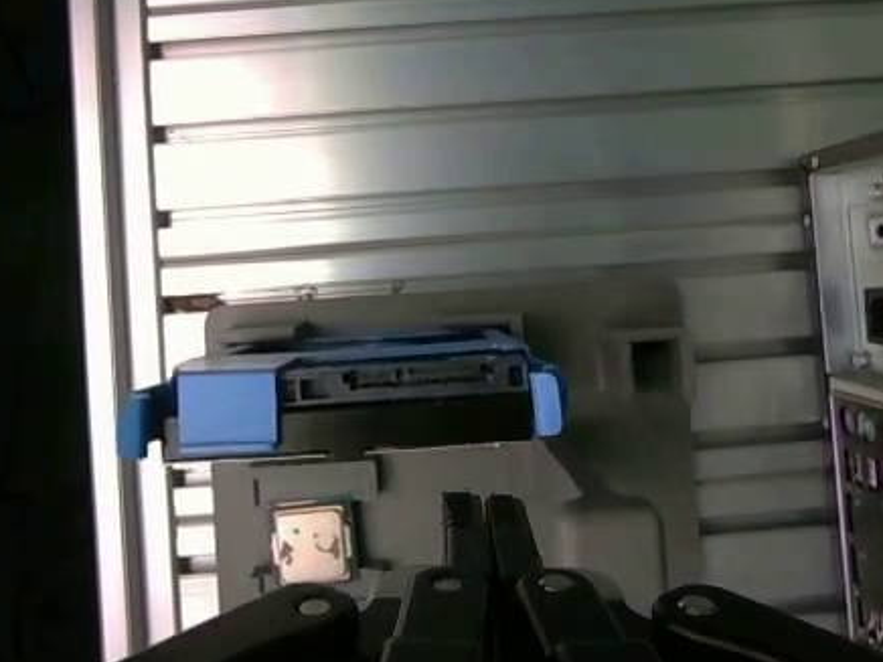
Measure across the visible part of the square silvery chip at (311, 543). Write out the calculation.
Actual size ≈ 3.4 cm
Edge pixels: (272, 546), (351, 541)
Size in the image = √((351 − 272)² + (546 − 541)²) = 79 px
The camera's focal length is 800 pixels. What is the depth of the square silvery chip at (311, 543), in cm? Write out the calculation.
Distance = focal length × actual size / size in the image = 800 × 3.4 / 79 = 34.4 cm
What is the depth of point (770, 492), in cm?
36.9
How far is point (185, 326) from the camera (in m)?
0.370
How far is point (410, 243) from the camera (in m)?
0.375
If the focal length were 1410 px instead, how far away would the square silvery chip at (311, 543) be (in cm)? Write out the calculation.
Distance = focal length × actual size / size in the image = 1410 × 3.4 / 79 = 60.7 cm
